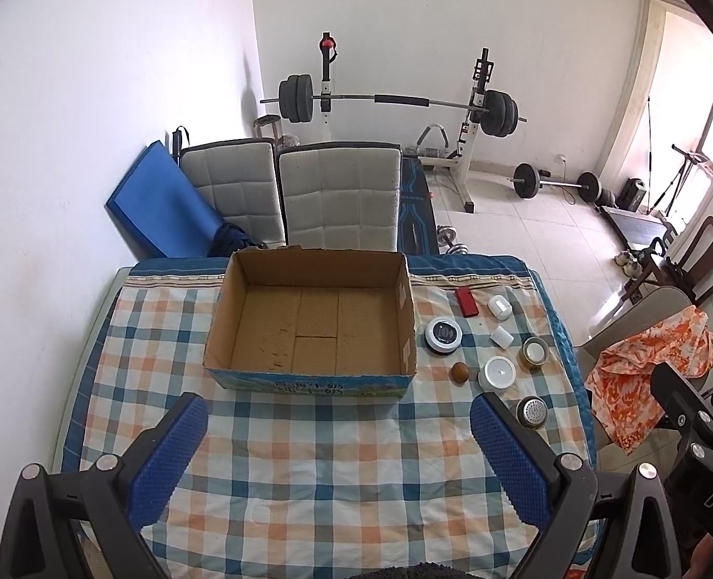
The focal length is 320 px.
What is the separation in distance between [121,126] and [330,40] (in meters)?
1.347

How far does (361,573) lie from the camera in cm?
33.2

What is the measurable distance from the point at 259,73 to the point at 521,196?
7.082 feet

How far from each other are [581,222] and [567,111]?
36.71 inches

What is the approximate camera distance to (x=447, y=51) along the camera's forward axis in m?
1.648

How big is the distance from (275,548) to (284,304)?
18.25 inches

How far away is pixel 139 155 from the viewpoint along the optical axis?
0.760 meters

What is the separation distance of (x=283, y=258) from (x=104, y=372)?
47.2cm

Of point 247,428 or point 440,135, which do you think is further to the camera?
point 440,135

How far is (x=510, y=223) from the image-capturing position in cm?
201.4

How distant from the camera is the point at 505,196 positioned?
7.321 ft

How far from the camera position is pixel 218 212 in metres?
1.105

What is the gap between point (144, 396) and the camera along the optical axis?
19.41 inches

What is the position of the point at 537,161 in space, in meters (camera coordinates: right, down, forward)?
(1.589, -1.121, 2.301)

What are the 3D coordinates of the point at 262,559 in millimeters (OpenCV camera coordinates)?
(-135, 407, 337)

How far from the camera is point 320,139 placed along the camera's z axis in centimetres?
212.2

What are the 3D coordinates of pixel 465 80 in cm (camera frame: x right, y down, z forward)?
(79.3, -148.1, 180.7)

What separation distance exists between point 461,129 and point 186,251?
6.347 ft

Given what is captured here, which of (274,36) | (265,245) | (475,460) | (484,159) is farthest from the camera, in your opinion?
(484,159)

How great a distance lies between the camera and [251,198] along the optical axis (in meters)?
1.070

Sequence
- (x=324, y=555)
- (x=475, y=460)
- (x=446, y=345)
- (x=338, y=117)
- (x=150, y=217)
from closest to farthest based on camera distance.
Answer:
(x=324, y=555) → (x=475, y=460) → (x=446, y=345) → (x=150, y=217) → (x=338, y=117)

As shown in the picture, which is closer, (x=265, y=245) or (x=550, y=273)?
(x=265, y=245)

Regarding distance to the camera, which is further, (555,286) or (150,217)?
(555,286)
